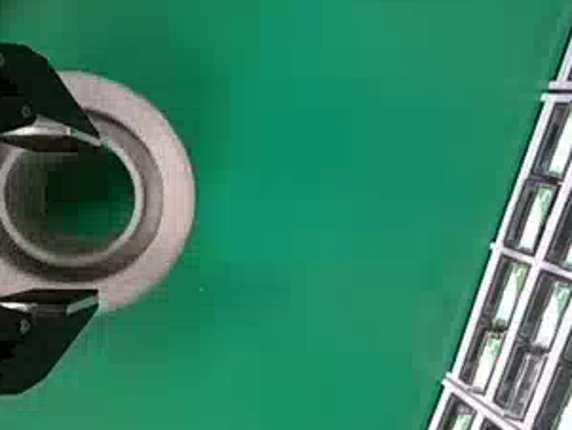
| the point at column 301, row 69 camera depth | 28.4 cm |
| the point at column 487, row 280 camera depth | 45.8 cm |
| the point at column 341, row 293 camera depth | 36.0 cm |
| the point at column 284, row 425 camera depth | 36.6 cm |
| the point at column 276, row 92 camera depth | 27.9 cm |
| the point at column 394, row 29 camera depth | 31.1 cm |
